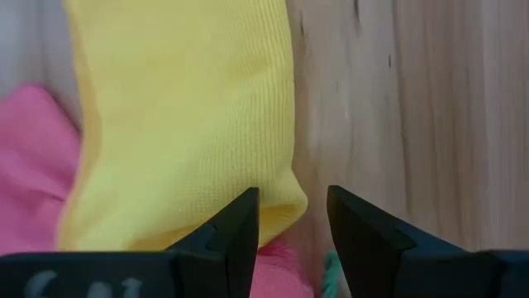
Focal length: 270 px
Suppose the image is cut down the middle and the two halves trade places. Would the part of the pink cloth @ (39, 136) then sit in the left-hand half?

No

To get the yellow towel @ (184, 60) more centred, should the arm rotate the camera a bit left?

Yes

